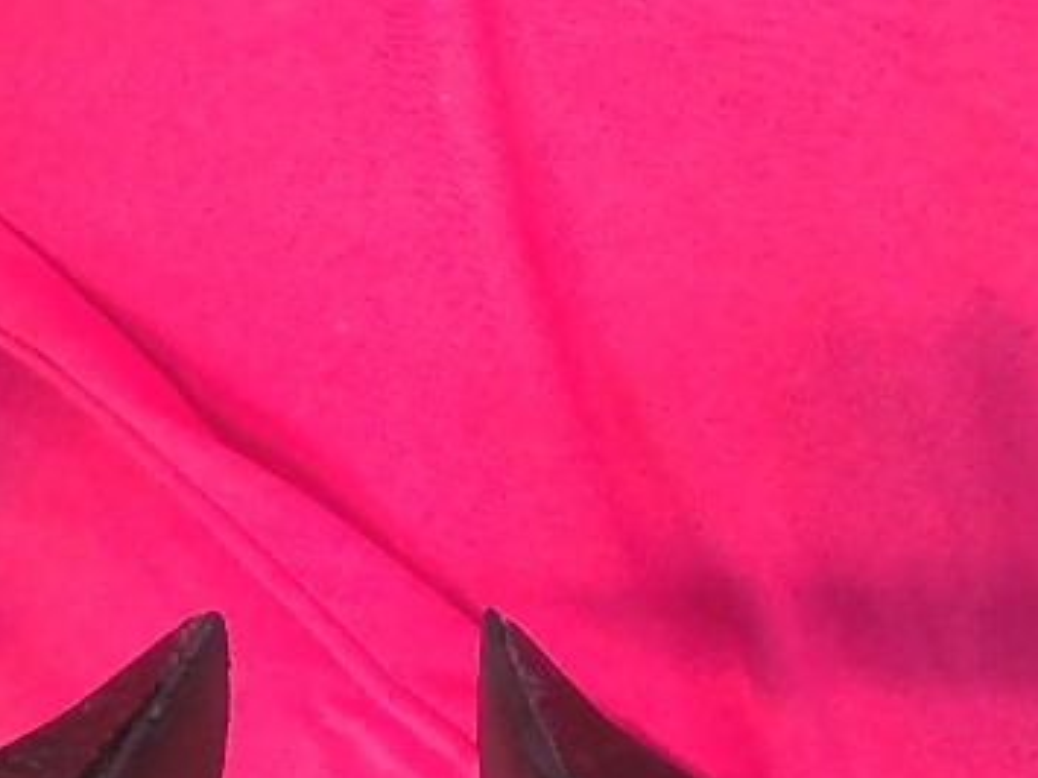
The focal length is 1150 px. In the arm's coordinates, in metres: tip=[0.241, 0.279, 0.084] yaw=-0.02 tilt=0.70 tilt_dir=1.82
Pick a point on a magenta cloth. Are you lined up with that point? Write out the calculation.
Magenta cloth: at (726, 247)
Going straight down, the gripper lands at: (446, 529)
Offset right in the image ~ 0.048 m
Offset up in the image ~ 0.051 m
Image right, in the arm's axes = (cos(yaw), sin(yaw)) = (cos(-0.02), sin(-0.02)) = (1.000, -0.020)
Image up, in the arm's axes = (-sin(yaw), cos(yaw)) = (0.020, 1.000)
Move = offset right * image right + offset up * image up = 0.048 * (1.000, -0.020) + 0.051 * (0.020, 1.000) = (0.049, 0.050) m
Target = tip + move = (0.241, 0.279) + (0.049, 0.050) = (0.290, 0.329) m
Distance to move = sqrt(0.049**2 + 0.050**2) = 0.070 m
Lined up (within 0.02 m)? 0.070 >= 0.02, so no
